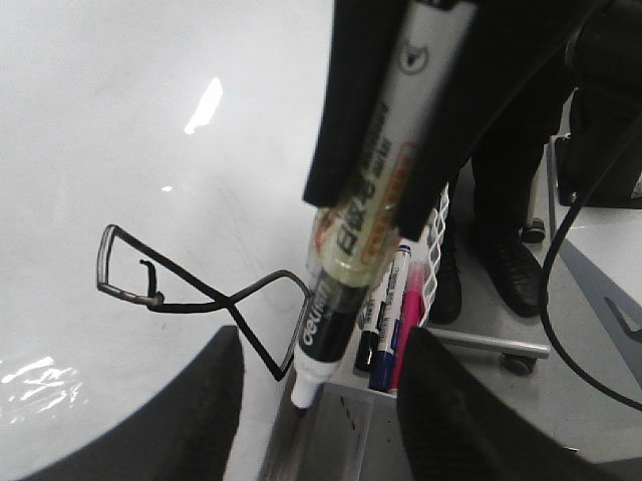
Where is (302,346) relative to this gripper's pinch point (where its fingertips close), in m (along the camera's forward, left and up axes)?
(0.032, 0.005, -0.005)

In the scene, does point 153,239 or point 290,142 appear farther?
point 290,142

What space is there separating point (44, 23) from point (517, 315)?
3.747 feet

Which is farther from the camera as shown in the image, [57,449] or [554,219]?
[554,219]

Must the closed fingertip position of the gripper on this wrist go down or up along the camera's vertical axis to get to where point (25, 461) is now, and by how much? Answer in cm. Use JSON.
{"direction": "down", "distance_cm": 5.3}

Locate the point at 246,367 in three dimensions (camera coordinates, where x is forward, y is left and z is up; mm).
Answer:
(242, 37, -72)

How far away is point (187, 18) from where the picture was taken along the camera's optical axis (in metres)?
0.297

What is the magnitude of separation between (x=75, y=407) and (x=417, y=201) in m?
0.161

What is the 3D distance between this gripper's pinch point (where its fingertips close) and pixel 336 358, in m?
0.032

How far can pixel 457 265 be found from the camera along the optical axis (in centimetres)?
127.5

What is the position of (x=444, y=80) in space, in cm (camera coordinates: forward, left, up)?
(10.1, -2.5, 2.8)

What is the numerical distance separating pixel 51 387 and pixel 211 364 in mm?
134

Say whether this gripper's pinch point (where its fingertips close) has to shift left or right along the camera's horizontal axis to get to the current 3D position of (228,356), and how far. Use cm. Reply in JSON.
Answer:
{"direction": "left", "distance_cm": 1.7}

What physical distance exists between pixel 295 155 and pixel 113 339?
0.156 meters

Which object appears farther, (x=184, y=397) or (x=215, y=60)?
(x=215, y=60)

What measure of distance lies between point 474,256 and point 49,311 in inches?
47.30

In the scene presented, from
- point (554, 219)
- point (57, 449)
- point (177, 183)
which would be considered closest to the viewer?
point (57, 449)

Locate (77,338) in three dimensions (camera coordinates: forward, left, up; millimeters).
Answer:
(201, 98, -48)

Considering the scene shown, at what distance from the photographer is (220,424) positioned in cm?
8.7

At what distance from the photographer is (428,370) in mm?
90

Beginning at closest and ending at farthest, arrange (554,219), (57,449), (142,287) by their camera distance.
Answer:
(57,449)
(142,287)
(554,219)

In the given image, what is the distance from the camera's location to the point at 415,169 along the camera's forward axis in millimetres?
108

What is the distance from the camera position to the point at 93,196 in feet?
0.735

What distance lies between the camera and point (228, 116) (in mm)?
291

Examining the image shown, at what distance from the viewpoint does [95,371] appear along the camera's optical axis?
0.658ft

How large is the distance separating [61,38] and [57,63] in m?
0.015

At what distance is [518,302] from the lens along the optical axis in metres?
1.169
